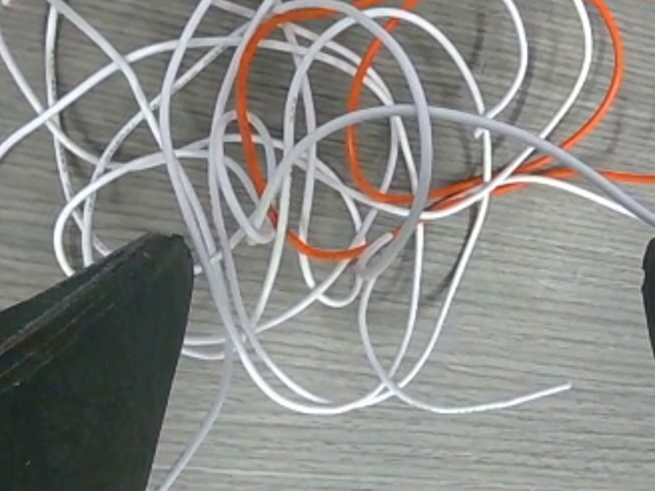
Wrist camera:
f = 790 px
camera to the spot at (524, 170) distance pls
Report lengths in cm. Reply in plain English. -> In camera coordinates, the spot at (524, 170) has a depth of 20.1 cm.
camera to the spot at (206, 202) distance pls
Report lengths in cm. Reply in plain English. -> In camera coordinates, the spot at (206, 202) has a depth of 19.8 cm.
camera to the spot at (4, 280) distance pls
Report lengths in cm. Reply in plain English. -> In camera coordinates, the spot at (4, 280) has a depth of 20.0 cm.
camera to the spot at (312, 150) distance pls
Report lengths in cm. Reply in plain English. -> In camera coordinates, the spot at (312, 150) has a depth of 19.1 cm.
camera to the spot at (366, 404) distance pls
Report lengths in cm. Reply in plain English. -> In camera coordinates, the spot at (366, 404) has a depth of 20.3 cm.
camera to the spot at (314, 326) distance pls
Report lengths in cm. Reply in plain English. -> In camera coordinates, the spot at (314, 326) has a depth of 21.3 cm.
